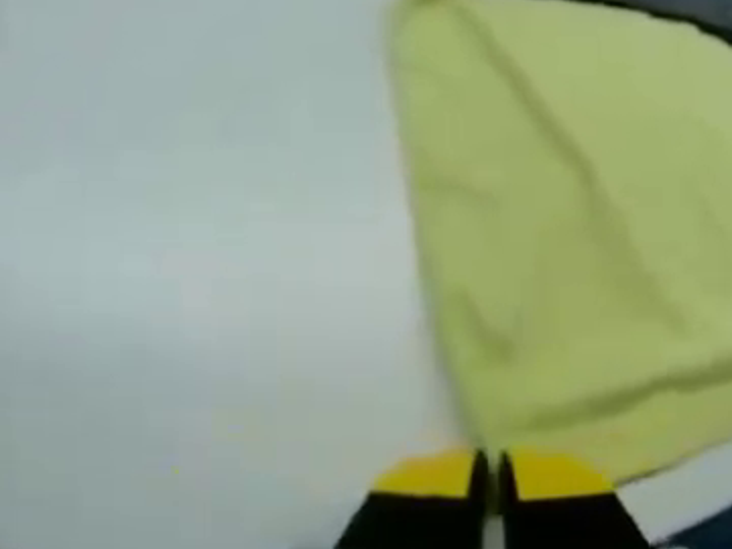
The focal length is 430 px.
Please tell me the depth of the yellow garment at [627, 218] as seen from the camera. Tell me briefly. Somewhere near 15.0 cm.
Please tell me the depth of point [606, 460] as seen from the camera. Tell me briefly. Somewhere near 11.8 cm.
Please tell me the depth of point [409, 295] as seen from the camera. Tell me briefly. Somewhere near 13.7 cm.
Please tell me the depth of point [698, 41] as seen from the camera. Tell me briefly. Somewhere near 20.8 cm.
